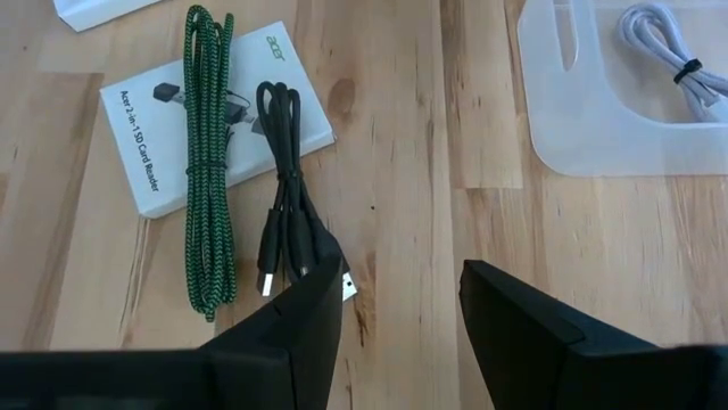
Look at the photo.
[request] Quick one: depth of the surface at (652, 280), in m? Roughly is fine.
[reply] ~0.20 m
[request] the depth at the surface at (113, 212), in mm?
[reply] ~212 mm
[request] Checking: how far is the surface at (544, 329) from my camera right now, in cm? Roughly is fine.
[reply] ~6 cm
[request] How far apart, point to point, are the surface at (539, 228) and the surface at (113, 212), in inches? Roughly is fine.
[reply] ~10 in
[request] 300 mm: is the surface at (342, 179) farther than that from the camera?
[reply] no
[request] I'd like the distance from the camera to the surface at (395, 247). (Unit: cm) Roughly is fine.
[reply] ~21 cm
